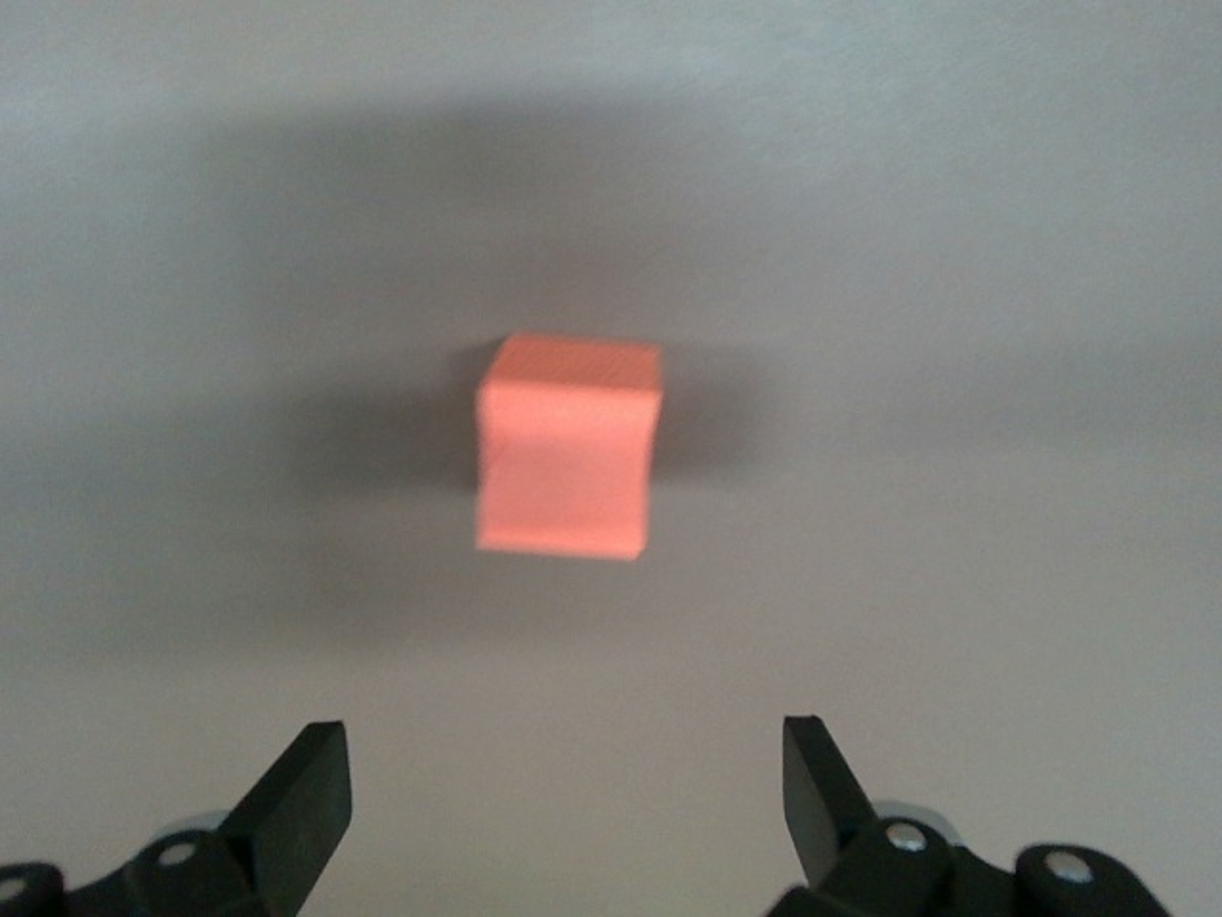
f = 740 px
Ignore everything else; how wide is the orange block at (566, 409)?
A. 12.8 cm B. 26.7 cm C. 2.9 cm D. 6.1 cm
D
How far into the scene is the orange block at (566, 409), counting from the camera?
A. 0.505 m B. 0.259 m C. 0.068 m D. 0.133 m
B
